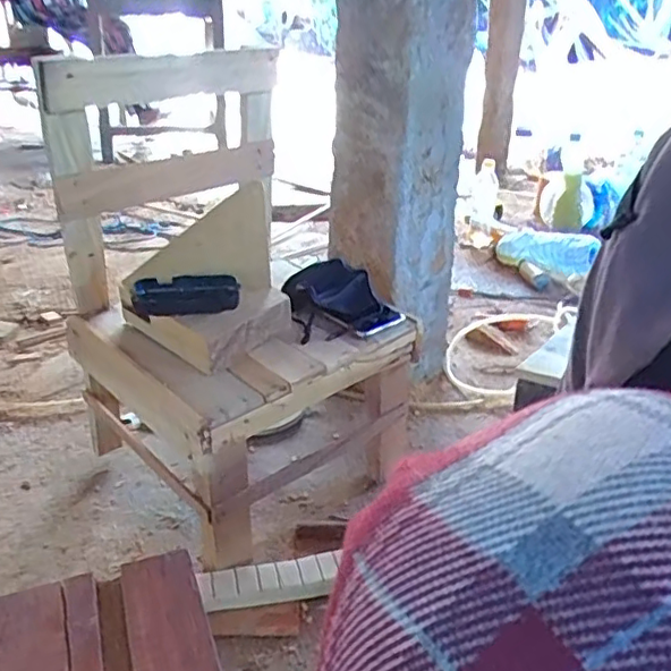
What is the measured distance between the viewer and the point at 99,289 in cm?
82.5

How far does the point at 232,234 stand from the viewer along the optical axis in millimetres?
764

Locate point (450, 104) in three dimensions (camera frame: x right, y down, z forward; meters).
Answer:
(0.168, -0.337, 0.980)

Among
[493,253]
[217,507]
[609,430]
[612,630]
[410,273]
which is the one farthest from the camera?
[493,253]

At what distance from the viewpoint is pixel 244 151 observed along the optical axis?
0.890 m

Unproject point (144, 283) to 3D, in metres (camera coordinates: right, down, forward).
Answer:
(-0.212, -0.057, 0.744)

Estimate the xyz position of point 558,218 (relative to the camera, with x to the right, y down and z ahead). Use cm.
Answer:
(63.5, -33.4, 191.1)

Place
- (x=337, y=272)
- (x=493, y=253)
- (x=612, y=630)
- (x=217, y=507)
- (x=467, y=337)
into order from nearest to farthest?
(x=612, y=630)
(x=217, y=507)
(x=337, y=272)
(x=467, y=337)
(x=493, y=253)

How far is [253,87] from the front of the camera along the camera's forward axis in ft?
2.848

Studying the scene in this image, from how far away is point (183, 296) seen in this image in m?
0.725

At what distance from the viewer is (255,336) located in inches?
29.14

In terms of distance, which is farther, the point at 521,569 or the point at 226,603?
the point at 226,603

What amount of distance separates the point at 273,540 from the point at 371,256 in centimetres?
45.0

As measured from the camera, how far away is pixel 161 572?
521 mm

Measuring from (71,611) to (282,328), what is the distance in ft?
1.234

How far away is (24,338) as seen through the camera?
4.379ft

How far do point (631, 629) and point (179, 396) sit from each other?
1.987 feet

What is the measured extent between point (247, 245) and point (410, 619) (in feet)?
2.229

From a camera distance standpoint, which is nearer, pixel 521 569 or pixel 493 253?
pixel 521 569

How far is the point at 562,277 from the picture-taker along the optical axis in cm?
155.9

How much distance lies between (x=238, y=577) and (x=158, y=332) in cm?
28.5

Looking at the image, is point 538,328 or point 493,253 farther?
point 493,253

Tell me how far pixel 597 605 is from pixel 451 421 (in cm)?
97.1
